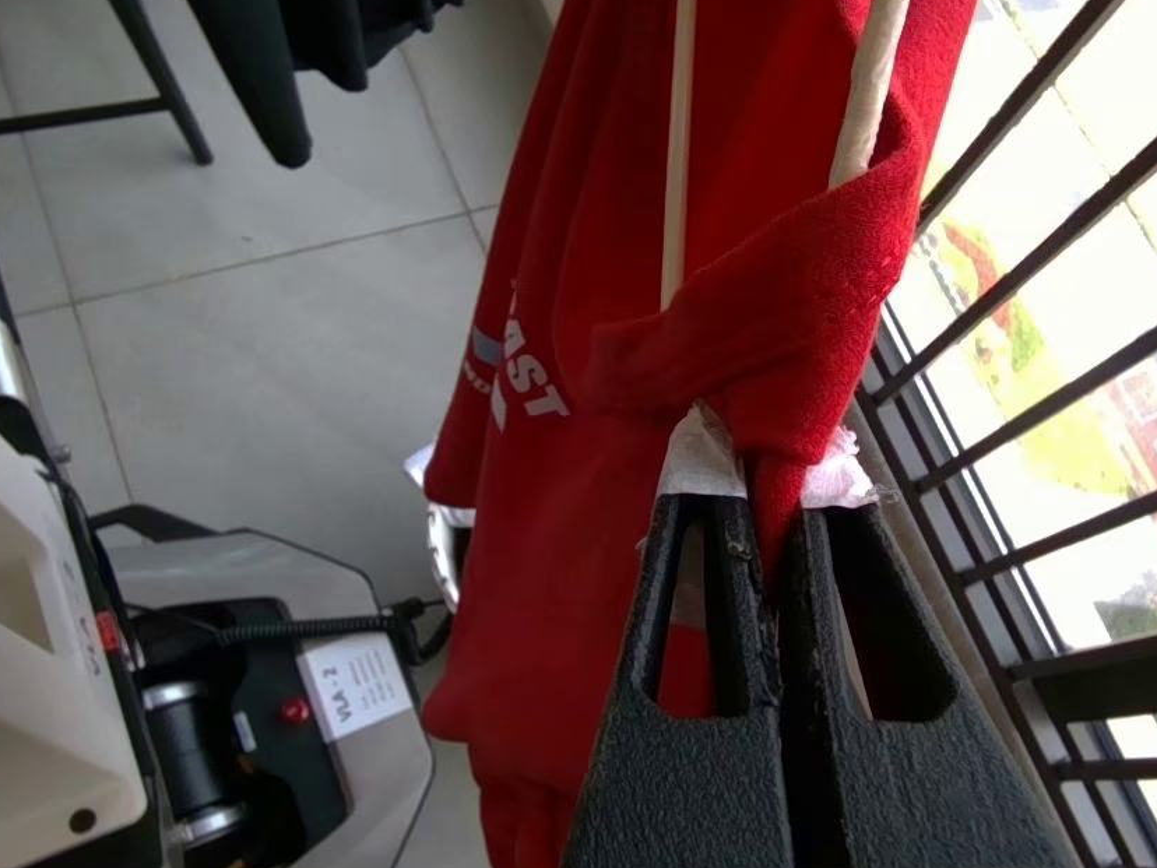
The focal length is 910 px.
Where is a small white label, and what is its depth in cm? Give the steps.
Location: (351, 664)
Opposite edges: (312, 699), (398, 665)
Size in pixels = √((398 − 312)² + (699 − 665)²) = 92 px
Real size ≈ 9.3 cm
Distance = focal length × real size ÷ size in pixels = 910 × 9.3 ÷ 92 = 92.0 cm
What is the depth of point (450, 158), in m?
1.50
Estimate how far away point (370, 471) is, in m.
1.30
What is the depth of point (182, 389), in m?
1.27
